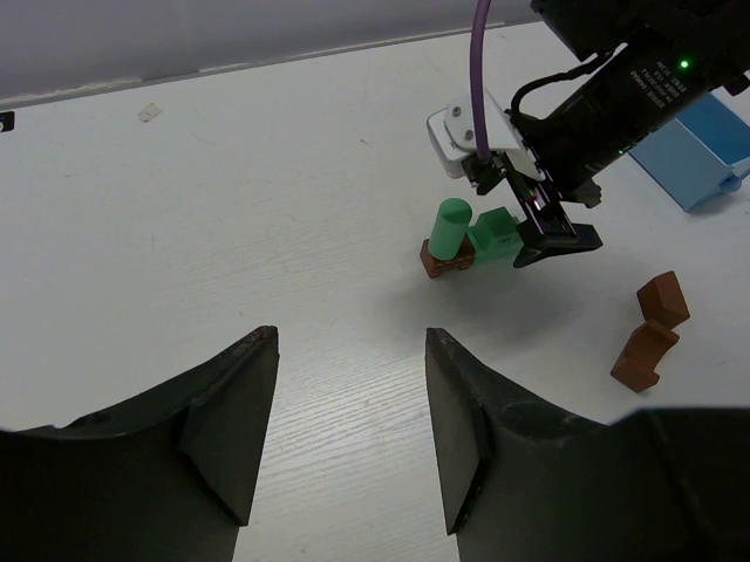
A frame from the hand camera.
How far does the hand need to go straight ahead to be even with the brown arch block located at [652, 340]?

15.0 cm

How much more must the gripper move forward for its fingers to be level with the green cylinder?

21.8 cm

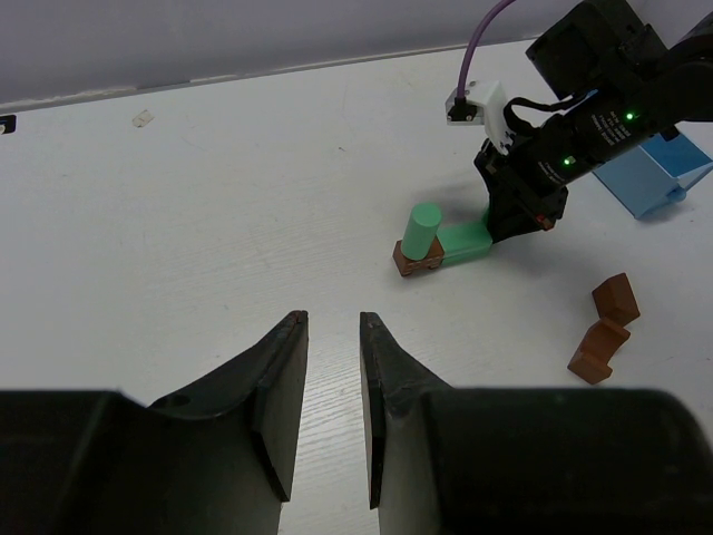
How far does the hand need to go straight ahead to be even with the green cylinder?

21.5 cm

How much more must the gripper move forward for its fingers to be level with the green block located at [466, 242]?

24.4 cm

